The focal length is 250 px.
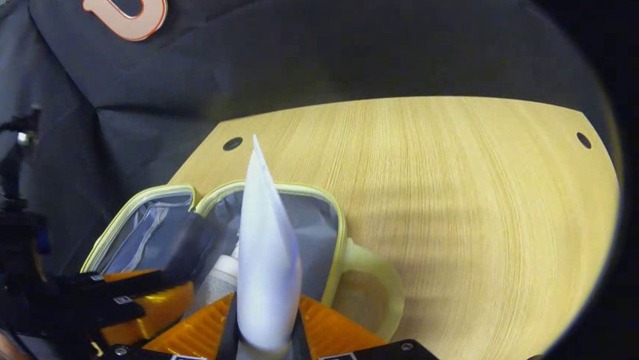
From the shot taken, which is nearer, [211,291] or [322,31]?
[211,291]

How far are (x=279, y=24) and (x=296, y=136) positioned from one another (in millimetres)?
267

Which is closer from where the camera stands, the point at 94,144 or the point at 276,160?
the point at 276,160

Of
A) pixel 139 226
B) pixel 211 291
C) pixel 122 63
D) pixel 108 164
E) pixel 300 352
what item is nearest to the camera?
pixel 300 352

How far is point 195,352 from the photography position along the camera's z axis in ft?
0.213

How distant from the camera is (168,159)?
72.1 centimetres

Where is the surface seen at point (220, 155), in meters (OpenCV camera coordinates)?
(-0.232, -0.068, 0.533)

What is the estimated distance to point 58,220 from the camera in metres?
0.395

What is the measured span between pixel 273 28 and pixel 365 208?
393 millimetres

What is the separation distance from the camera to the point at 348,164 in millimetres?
397

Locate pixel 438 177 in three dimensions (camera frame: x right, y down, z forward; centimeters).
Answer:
(18.0, -0.6, 32.7)

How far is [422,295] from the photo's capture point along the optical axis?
0.707ft

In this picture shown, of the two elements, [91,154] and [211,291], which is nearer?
[211,291]

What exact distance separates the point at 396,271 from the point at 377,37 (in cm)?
41.6

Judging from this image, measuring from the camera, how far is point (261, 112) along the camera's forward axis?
1.916ft

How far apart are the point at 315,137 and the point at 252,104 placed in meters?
0.198

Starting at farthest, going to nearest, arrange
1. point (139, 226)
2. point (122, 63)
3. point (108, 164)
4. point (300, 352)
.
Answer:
point (108, 164) > point (122, 63) > point (139, 226) > point (300, 352)

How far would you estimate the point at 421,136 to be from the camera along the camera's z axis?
400 mm

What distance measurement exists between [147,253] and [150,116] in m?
0.511

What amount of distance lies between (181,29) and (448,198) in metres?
0.606

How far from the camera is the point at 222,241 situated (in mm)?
305

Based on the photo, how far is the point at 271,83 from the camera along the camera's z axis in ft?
1.612

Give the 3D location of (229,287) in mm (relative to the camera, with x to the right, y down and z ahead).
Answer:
(-92, 135, 225)
